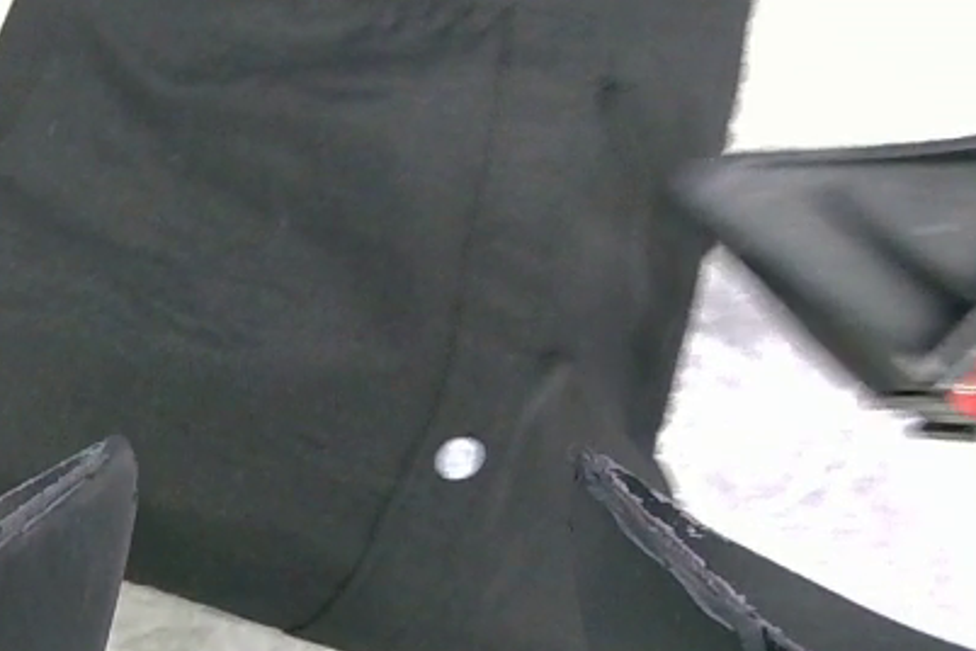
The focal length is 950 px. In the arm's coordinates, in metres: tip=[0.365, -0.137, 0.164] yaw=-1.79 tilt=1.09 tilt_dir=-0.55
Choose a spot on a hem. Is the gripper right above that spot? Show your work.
Hem: at (355, 632)
Spot straight below the gripper: (99, 466)
Offset right in the image ≈ 0.066 m
Offset up in the image ≈ -0.047 m
Image right, in the arm's axes = (cos(yaw), sin(yaw)) = (cos(-1.79), sin(-1.79)) = (-0.217, -0.976)
Image up, in the arm's axes = (-sin(yaw), cos(yaw)) = (0.976, -0.217)
Move = offset right × image right + offset up × image up = 0.066 × (-0.217, -0.976) + (-0.047) × (0.976, -0.217) = (-0.060, -0.054) m
Goal = tip + move = (0.365, -0.137) + (-0.060, -0.054) = (0.305, -0.191) m
Distance to move = √((-0.060)² + (-0.054)²) = 0.081 m
Lined up (within 0.02 m)? 0.081 ≥ 0.02, so no
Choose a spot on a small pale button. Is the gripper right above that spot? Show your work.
Small pale button: at (457, 460)
Spot straight below the gripper: (99, 466)
Offset right in the image ≈ 0.090 m
Offset up in the image ≈ 0.003 m
Image right, in the arm's axes = (cos(yaw), sin(yaw)) = (cos(-1.79), sin(-1.79)) = (-0.217, -0.976)
Image up, in the arm's axes = (-sin(yaw), cos(yaw)) = (0.976, -0.217)
Move = offset right × image right + offset up × image up = 0.090 × (-0.217, -0.976) + 0.003 × (0.976, -0.217) = (-0.017, -0.088) m
Goal = tip + move = (0.365, -0.137) + (-0.017, -0.088) = (0.348, -0.225) m
Distance to move = √((-0.017)² + (-0.088)²) = 0.090 m
Lined up (within 0.02 m)? 0.090 ≥ 0.02, so no
